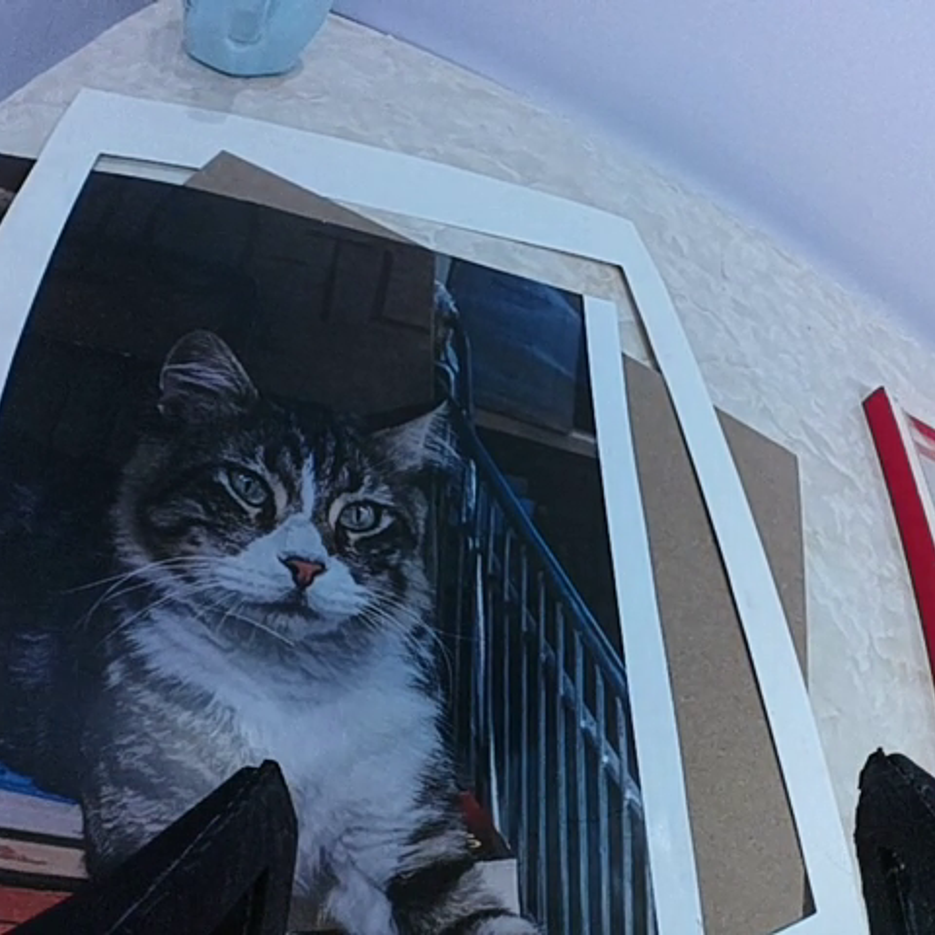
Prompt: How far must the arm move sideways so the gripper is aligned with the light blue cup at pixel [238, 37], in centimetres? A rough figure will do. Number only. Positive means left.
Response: 15

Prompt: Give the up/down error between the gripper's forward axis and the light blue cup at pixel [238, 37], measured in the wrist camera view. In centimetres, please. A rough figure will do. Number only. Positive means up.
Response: 16

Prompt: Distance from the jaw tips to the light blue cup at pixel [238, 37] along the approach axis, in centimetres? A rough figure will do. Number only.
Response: 26

